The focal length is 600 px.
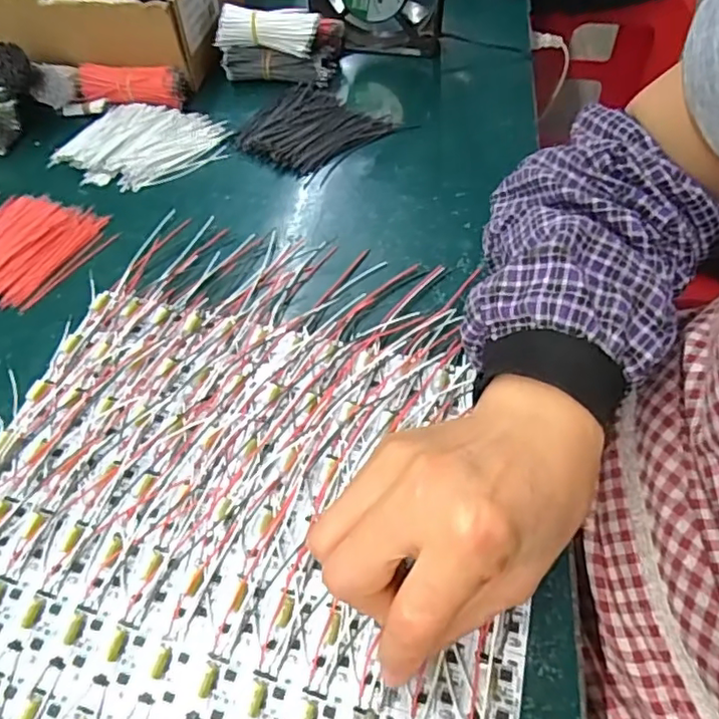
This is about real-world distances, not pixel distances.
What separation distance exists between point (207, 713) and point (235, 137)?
1.327 ft

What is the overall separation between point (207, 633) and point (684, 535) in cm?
22.7

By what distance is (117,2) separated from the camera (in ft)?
1.54

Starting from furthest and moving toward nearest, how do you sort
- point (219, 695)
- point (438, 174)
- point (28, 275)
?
point (438, 174), point (28, 275), point (219, 695)

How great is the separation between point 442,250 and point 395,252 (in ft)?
0.10

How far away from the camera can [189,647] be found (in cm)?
27.3

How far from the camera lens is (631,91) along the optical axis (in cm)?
145.2

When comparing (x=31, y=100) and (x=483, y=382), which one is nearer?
(x=483, y=382)

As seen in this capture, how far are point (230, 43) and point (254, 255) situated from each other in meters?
0.24

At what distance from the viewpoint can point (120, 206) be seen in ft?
1.46

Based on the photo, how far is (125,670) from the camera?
26.7 centimetres

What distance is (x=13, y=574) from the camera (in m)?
0.29

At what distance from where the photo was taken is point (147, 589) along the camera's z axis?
28.5 centimetres

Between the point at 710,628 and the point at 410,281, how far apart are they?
235 mm

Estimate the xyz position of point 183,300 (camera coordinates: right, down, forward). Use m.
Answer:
(-0.116, -0.039, 0.385)

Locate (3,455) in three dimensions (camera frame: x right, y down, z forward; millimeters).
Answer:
(-197, 52, 324)

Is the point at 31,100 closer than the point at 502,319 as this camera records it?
No

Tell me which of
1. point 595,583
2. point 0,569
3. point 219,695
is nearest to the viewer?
point 219,695

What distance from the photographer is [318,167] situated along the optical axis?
462 millimetres

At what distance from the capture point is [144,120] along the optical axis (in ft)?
1.59

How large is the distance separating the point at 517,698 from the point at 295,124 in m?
0.41

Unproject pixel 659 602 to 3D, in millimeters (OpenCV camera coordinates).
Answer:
(143, 115, 308)

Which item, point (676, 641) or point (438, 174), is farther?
point (438, 174)
